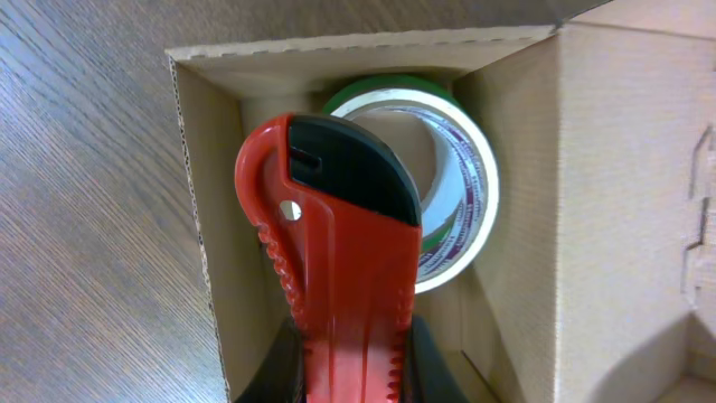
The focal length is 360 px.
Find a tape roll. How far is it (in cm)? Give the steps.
Position in the image: (382, 100)
Endpoints: (380, 76), (473, 258)
Span in pixels = √((473 - 380)² + (258 - 76)²) = 204 px
Actual span ≈ 9.1 cm
Distance from the camera = focal length · actual span / span in pixels = 360 · 9.1 / 204 = 16.1 cm
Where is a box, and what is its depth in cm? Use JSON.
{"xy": [580, 300], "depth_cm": 15.8}
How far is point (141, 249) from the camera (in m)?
0.222
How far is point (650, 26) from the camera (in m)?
0.147
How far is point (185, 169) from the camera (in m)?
0.217
